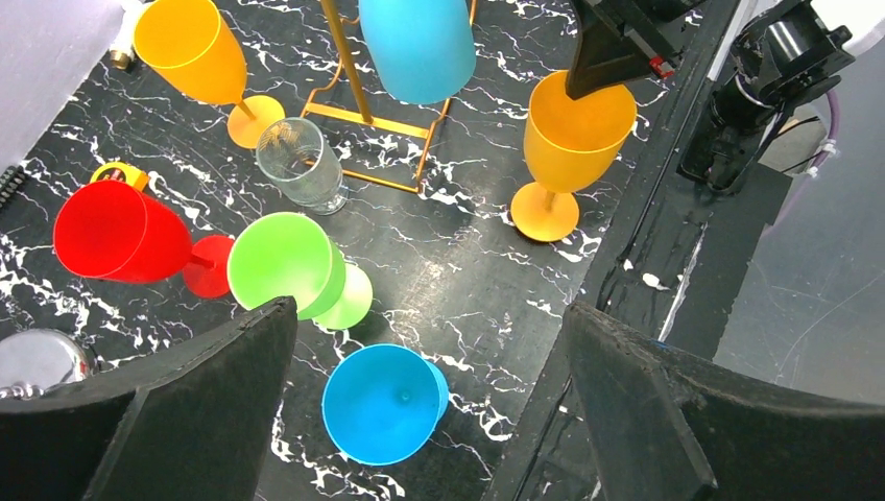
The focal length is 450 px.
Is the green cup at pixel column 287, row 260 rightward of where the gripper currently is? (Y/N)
N
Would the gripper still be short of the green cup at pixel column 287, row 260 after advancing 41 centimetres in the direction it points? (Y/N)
N
